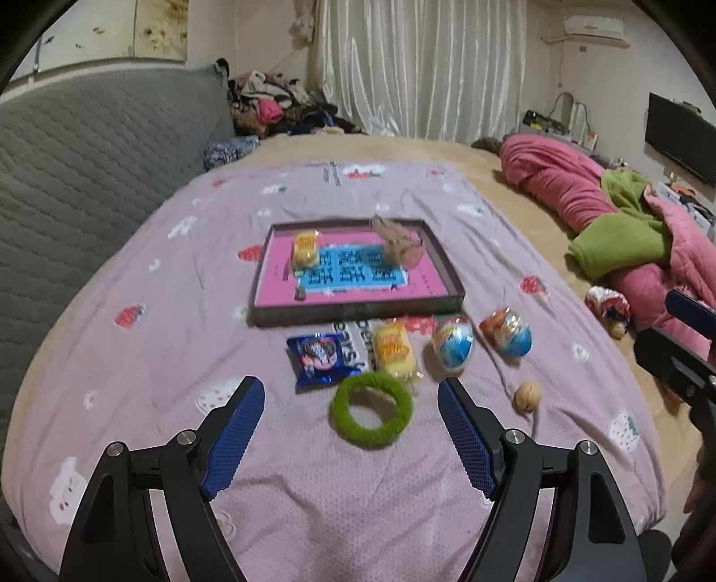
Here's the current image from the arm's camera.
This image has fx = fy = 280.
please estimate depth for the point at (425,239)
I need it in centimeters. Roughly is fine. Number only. 51
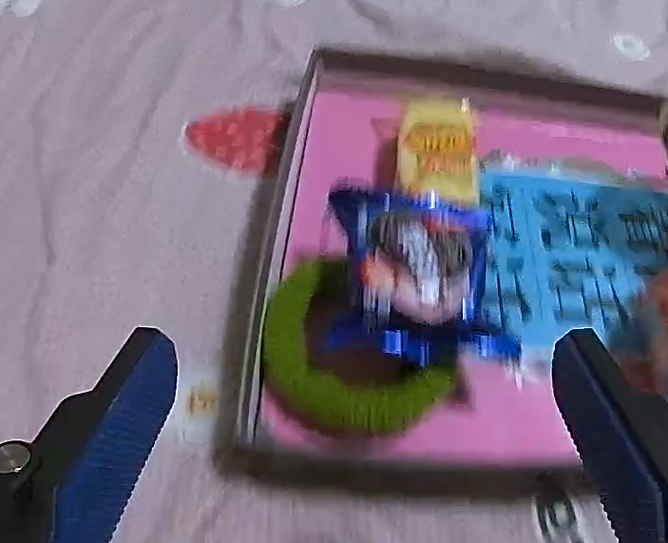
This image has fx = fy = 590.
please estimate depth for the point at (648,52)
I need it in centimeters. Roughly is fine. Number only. 39
